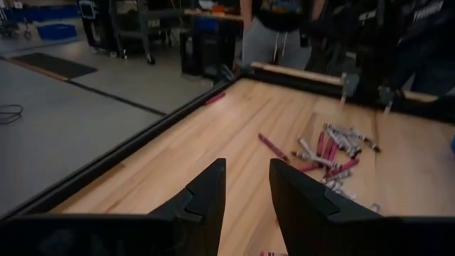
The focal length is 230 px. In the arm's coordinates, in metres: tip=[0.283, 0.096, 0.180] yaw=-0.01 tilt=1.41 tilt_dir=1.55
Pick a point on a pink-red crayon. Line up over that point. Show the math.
Pink-red crayon: at (264, 139)
Spot straight below the gripper: below the image
Offset right in the image ≈ 0.069 m
Offset up in the image ≈ 0.304 m
Image right, in the arm's axes = (cos(yaw), sin(yaw)) = (cos(-0.01), sin(-0.01)) = (1.000, -0.010)
Image up, in the arm's axes = (-sin(yaw), cos(yaw)) = (0.010, 1.000)
Move = offset right · image right + offset up · image up = 0.069 · (1.000, -0.010) + 0.304 · (0.010, 1.000) = (0.072, 0.303) m
New position = tip + move = (0.283, 0.096) + (0.072, 0.303) = (0.355, 0.399) m
Length of the move = √(0.072² + 0.303²) = 0.311 m
Already lined up (within 0.02 m)? 0.311 ≥ 0.02, so no
